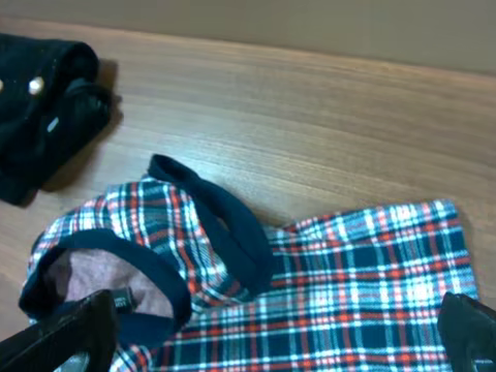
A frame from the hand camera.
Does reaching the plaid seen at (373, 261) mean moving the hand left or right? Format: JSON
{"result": "right"}
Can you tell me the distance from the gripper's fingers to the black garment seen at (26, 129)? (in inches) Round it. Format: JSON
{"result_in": 17}
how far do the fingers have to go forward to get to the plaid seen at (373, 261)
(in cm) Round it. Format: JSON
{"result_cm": 18}
